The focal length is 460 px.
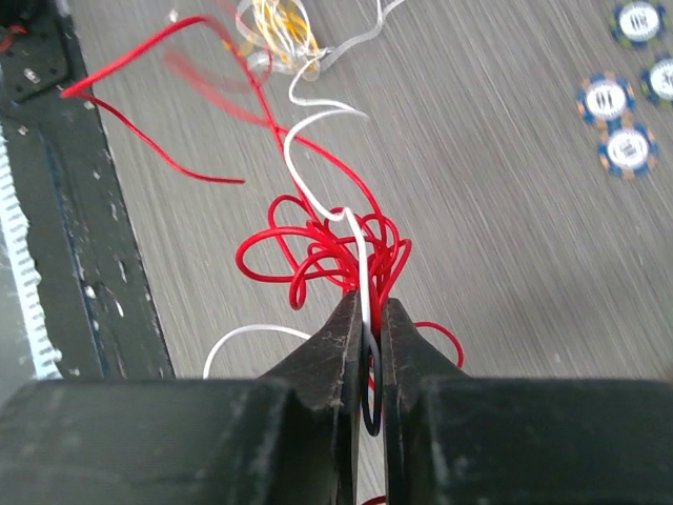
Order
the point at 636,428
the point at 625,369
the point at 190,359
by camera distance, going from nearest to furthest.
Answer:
the point at 636,428
the point at 625,369
the point at 190,359

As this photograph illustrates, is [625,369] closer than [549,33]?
Yes

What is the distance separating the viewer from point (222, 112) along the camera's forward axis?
0.41 metres

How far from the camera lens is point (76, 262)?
434mm

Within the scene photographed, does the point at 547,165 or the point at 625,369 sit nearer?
the point at 625,369

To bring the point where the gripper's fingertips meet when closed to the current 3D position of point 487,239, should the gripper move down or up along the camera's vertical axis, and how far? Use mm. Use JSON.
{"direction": "up", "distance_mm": 27}

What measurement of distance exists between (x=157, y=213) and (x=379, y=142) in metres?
0.21

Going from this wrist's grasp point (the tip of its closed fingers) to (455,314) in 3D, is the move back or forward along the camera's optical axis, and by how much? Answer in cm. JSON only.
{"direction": "forward", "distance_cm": 18.5}

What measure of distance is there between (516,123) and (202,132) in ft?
0.88

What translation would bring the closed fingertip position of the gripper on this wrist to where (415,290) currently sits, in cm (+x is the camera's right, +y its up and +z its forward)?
(5.0, -1.2, 19.5)

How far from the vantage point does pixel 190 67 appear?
42.7 cm

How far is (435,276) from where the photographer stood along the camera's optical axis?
1.120 ft

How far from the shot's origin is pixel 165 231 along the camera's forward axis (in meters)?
0.41

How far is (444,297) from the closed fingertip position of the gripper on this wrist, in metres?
0.20

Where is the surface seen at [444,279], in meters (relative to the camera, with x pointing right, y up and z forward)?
(0.082, -0.020, 0.339)

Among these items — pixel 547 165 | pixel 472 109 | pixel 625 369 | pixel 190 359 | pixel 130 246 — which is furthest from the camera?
pixel 130 246

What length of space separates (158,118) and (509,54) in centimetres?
31.1

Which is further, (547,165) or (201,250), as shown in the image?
(201,250)

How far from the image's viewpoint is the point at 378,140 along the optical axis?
0.37 m

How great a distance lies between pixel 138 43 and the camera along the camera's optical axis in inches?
17.60

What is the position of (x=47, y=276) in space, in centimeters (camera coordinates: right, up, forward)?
(-26.1, -2.2, 43.8)

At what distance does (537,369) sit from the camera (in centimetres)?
31.2

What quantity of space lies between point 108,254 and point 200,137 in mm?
133

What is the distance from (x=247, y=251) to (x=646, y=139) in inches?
12.55

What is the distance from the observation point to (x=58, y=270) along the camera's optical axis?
43.6 cm

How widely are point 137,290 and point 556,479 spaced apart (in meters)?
0.43

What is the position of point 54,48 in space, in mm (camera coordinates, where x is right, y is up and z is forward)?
(-270, 196, 464)
